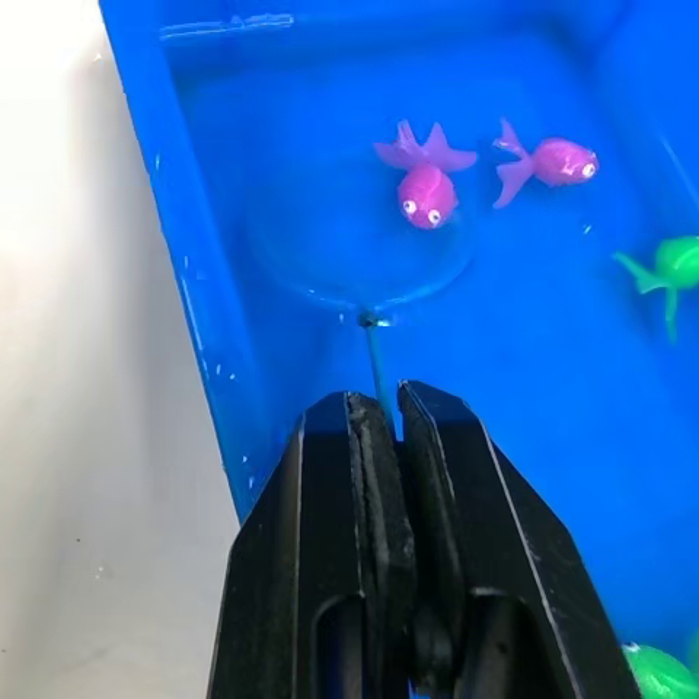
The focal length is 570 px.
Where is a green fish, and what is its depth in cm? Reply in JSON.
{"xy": [683, 261], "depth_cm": 18.4}
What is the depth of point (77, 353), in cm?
17.9
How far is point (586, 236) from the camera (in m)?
0.194
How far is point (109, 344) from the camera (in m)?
0.180
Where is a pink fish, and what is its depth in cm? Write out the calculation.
Pixel: (558, 160)
Edges: (505, 163), (597, 165)
Size in the image = sqrt((597 - 505)**2 + (165 - 163)**2) = 92 px
Physical size ~ 3.0 cm
Depth = focal length * physical size / size in the image = 570 * 3.0 / 92 = 18.6 cm
